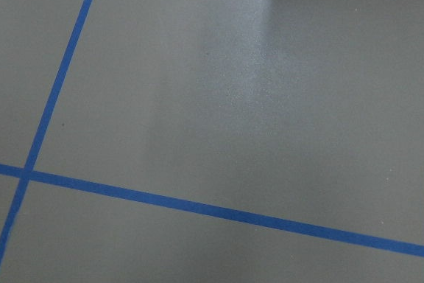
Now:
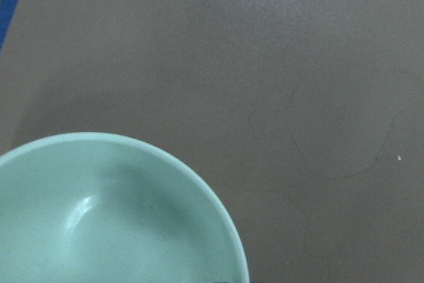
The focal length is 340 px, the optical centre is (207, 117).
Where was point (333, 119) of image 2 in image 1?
out of view
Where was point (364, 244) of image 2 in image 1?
out of view
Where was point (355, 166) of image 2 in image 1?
out of view
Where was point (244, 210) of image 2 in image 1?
out of view
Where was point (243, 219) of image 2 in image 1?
out of view
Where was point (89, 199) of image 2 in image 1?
out of view
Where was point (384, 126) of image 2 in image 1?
out of view
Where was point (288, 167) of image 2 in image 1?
out of view
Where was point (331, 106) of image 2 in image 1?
out of view
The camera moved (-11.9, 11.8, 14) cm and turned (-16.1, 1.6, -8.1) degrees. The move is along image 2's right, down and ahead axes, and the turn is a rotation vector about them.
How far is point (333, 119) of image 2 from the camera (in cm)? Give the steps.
In image 1: out of view, so can't triangulate
Depth by eye ~ 20.1 cm
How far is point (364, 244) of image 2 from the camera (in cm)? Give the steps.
In image 1: out of view, so can't triangulate
Depth by eye ~ 20.2 cm
